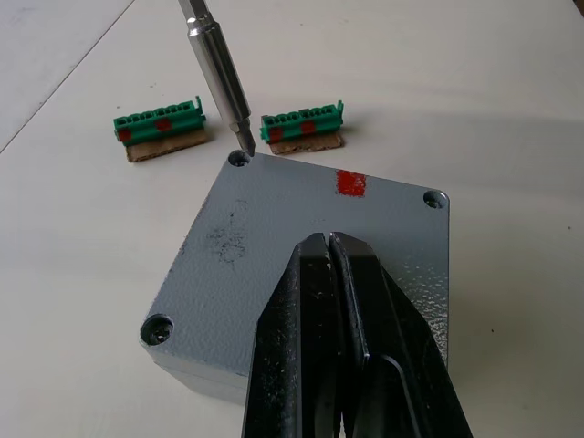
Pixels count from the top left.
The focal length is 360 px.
1. Is the spot at pixel (188, 146) nearer to the point the photo was taken from than the lid @ (239, 265)? (Y/N)
N
2. In this picture, how far from the camera is the spot at pixel (340, 143), in cm? Roughly is fine. Say it as you would aloud.
Twenty-one centimetres
3. Out of the spot at pixel (67, 167) and the spot at pixel (9, 88), which one is the farther away?
The spot at pixel (9, 88)
4. Quick one: depth of the spot at pixel (55, 172), in cm? Roughly is fine. Say it as you would aloud.
Nineteen centimetres
5. Quick one: the spot at pixel (3, 295) or the spot at pixel (400, 293), which is farther out from the camera?
The spot at pixel (3, 295)
